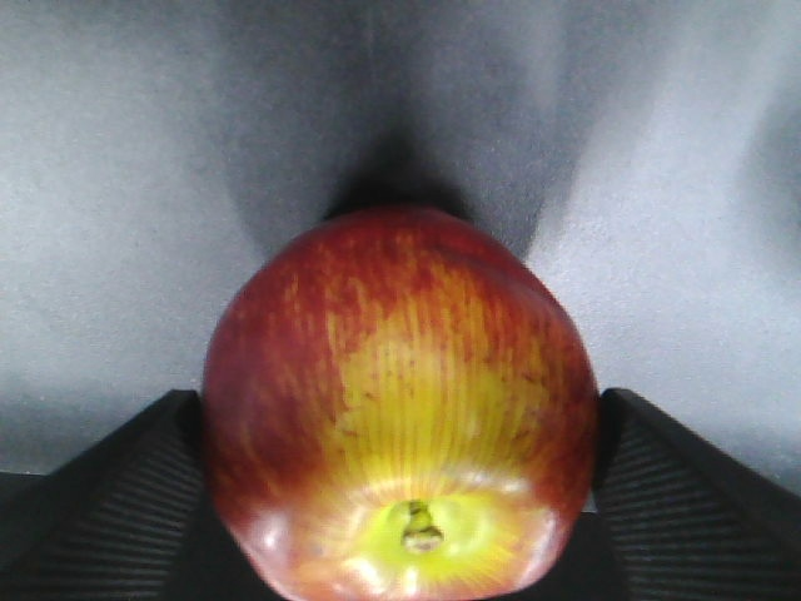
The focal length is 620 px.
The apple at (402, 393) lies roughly 1.2 inches from the fingertips.
